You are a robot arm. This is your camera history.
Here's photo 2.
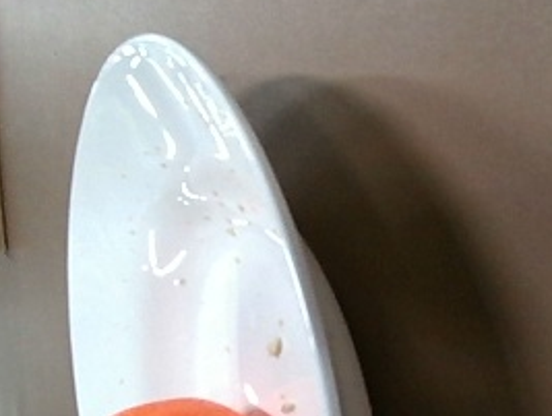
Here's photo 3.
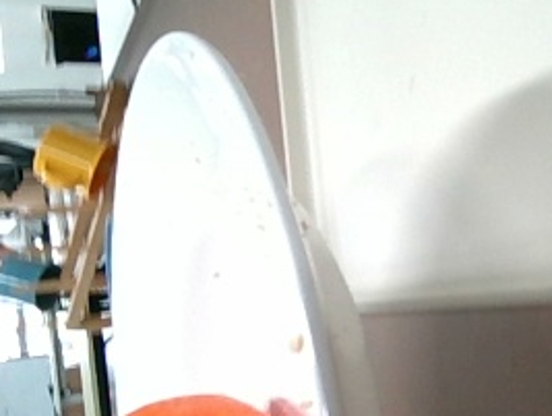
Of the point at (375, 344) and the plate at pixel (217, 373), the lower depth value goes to the plate at pixel (217, 373).
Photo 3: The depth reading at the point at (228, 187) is 25.5 cm.
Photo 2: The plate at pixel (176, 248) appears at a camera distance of 26.0 cm.
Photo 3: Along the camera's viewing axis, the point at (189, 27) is 70.4 cm out.
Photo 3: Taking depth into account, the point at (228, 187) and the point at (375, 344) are 14.0 cm apart.
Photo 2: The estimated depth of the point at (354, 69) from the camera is 18.6 cm.
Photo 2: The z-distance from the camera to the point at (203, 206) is 24.0 cm.
